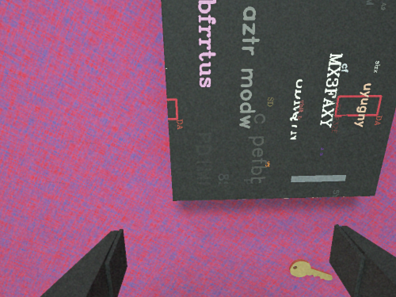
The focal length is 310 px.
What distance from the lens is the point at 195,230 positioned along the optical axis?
0.891 ft

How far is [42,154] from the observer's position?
0.244m

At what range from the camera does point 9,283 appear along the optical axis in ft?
0.954

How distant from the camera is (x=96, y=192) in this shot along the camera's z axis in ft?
0.843

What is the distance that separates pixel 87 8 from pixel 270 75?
129 millimetres

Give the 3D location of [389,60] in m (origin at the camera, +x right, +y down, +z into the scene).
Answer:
(0.121, -0.055, 0.193)

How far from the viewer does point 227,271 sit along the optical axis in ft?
0.950

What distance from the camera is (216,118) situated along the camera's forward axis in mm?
206

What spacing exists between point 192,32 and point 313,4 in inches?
2.85

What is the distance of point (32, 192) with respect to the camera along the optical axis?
25.6 cm

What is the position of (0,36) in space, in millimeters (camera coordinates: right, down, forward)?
(-134, -76, 213)

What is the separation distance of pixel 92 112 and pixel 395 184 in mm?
255

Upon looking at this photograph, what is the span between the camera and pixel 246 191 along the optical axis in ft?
0.741

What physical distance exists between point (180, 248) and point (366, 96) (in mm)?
196

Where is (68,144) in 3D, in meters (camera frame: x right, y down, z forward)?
(-0.102, -0.003, 0.241)

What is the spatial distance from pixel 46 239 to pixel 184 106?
181 millimetres

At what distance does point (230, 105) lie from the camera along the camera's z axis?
203mm
